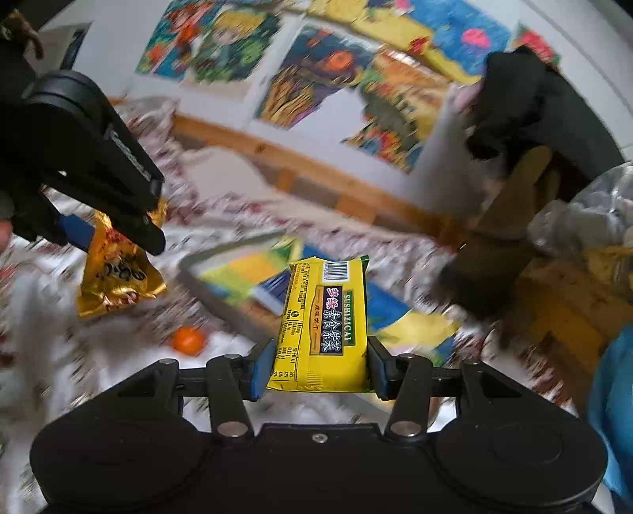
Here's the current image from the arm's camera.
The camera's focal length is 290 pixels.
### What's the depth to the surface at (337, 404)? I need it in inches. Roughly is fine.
11 inches

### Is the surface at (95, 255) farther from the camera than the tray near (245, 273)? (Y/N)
N

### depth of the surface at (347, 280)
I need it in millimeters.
170 millimeters

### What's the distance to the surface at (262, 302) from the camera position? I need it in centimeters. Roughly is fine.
35 centimeters

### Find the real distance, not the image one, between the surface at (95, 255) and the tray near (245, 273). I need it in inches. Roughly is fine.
12 inches

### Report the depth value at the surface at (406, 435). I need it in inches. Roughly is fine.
2 inches

